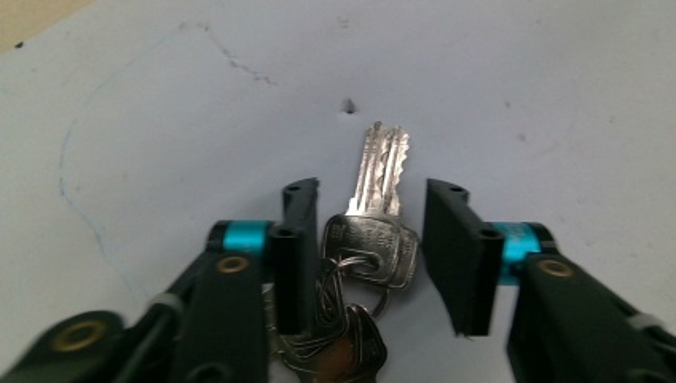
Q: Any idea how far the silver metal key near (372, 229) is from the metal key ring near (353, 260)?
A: 1.2 centimetres
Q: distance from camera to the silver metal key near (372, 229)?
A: 11.0 centimetres
